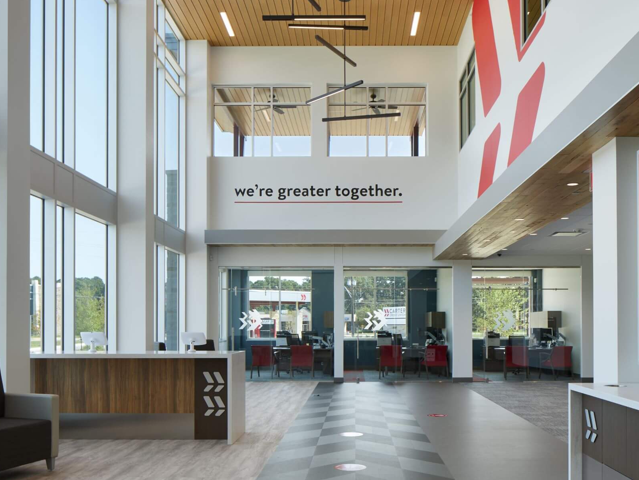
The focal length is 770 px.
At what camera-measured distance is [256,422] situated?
985cm

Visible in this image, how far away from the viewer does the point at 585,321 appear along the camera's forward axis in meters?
17.3

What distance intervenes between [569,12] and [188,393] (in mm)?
5352

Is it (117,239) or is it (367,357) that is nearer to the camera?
(117,239)

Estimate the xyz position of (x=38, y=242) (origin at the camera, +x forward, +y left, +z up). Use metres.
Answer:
(8.65, 3.21, -0.03)

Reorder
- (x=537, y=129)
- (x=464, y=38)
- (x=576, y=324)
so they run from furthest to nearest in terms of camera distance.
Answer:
(x=576, y=324), (x=464, y=38), (x=537, y=129)

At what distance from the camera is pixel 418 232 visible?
1577 cm

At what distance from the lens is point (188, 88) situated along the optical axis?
1578cm

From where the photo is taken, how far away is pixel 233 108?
16.2m

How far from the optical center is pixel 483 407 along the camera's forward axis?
465 inches

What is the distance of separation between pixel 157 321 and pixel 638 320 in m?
9.55

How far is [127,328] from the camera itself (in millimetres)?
11086

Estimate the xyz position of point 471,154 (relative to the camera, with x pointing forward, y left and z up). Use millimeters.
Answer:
(13412, -2623, 1488)

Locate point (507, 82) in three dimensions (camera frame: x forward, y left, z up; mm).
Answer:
(10051, -2430, 2049)

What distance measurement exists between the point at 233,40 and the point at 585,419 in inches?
471

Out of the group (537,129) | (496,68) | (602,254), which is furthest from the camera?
(496,68)

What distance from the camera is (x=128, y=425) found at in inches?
325

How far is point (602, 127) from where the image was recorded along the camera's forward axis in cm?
559

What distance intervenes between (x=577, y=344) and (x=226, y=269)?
7888 mm

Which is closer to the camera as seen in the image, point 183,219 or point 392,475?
point 392,475

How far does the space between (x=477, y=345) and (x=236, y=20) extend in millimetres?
8403

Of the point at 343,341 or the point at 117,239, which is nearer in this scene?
the point at 117,239

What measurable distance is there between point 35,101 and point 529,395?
9.65m
